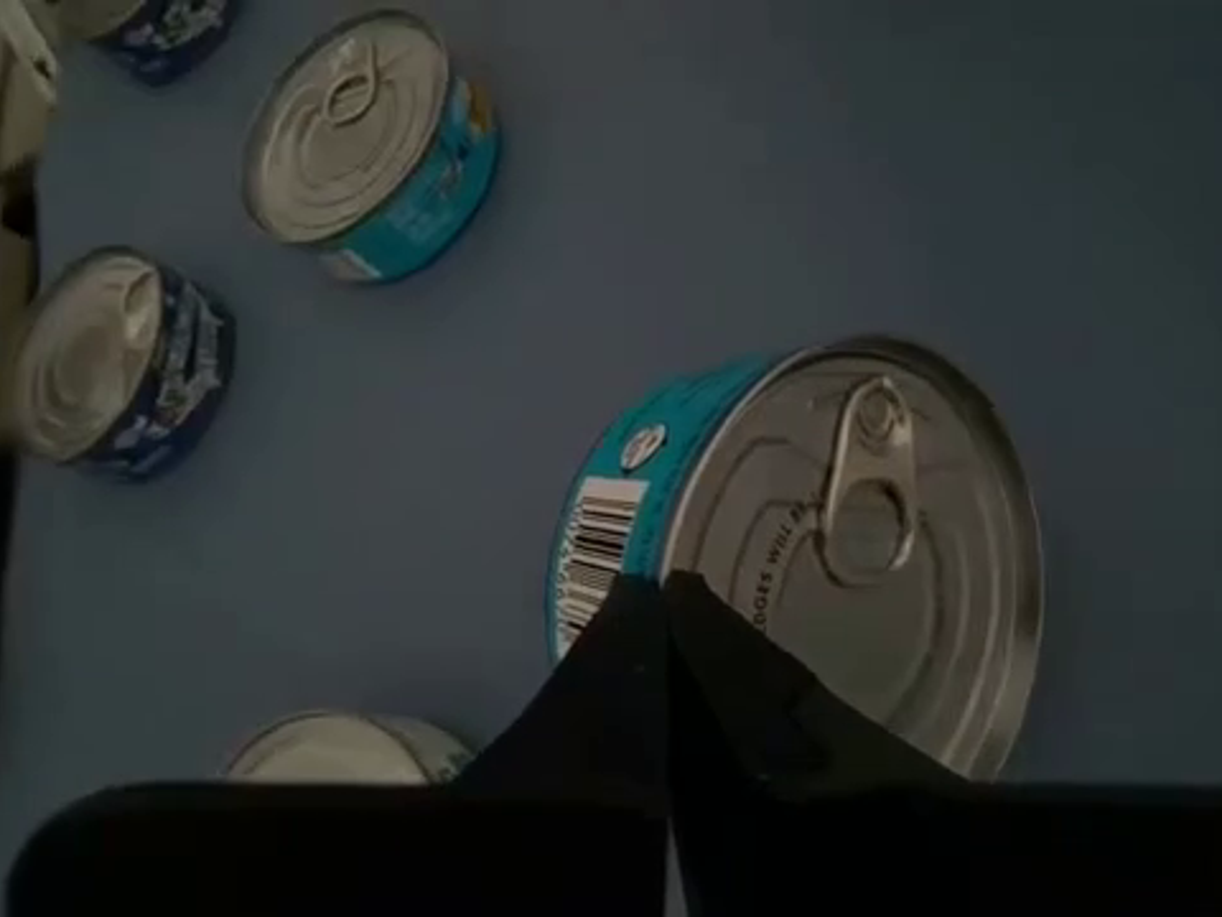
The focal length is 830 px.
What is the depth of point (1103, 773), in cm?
15.5
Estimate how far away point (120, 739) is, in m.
0.279
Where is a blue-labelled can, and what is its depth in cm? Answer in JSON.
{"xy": [123, 368], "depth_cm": 28.6}
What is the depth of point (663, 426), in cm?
12.1
